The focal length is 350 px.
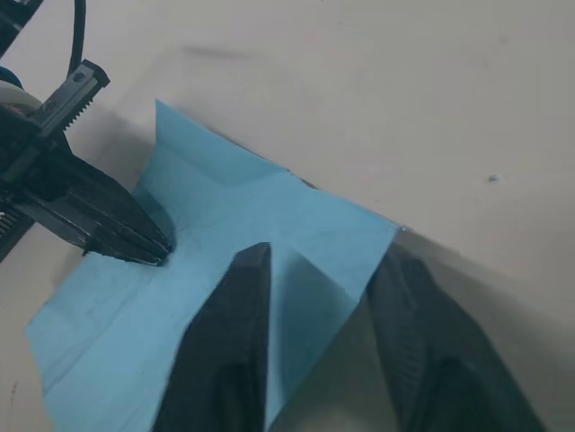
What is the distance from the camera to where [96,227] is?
0.146 meters

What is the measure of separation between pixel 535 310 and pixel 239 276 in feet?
0.232

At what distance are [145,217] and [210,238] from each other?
0.111ft

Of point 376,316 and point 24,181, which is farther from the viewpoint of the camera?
point 24,181

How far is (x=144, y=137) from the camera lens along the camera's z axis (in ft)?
0.658

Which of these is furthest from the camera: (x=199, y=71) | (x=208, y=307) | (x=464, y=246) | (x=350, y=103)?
(x=199, y=71)

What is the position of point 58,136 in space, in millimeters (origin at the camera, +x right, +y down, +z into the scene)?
(-101, -34, 154)

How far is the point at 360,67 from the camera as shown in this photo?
13.7 centimetres

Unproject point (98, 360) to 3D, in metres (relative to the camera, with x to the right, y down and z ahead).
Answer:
(-0.077, 0.060, 0.142)

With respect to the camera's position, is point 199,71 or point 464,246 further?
point 199,71

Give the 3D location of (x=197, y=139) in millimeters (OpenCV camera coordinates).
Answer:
(-41, -33, 159)

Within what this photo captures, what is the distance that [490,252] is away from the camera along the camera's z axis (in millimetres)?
92

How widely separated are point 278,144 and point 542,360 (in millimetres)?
106

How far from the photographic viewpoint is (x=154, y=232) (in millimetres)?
148

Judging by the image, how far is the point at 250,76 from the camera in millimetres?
171

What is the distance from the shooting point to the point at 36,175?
5.85 inches

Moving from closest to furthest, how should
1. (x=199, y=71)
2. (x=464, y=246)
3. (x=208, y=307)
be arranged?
(x=208, y=307) → (x=464, y=246) → (x=199, y=71)

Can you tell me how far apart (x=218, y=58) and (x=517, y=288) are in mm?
177

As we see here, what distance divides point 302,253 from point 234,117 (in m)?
0.086

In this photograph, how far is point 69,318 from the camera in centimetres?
16.2

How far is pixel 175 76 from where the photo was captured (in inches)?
8.27

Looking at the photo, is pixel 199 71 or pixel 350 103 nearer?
pixel 350 103

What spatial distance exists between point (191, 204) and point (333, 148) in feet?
0.217
